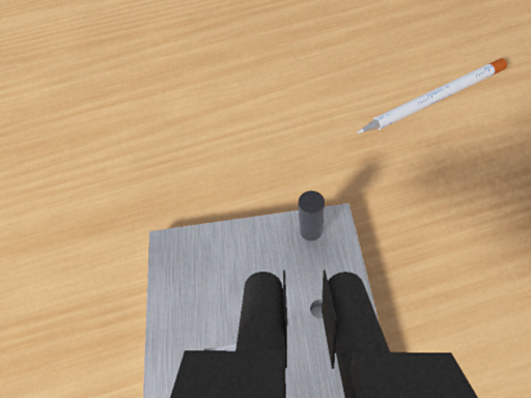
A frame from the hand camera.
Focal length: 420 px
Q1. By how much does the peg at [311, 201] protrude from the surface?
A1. about 3 cm

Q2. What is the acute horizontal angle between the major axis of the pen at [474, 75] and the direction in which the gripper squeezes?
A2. about 28°

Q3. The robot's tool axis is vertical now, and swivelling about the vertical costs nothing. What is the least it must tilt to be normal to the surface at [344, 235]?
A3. about 0°

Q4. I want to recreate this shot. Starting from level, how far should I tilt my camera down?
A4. about 59°

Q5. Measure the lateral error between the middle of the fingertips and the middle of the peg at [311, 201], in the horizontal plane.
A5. about 7 cm

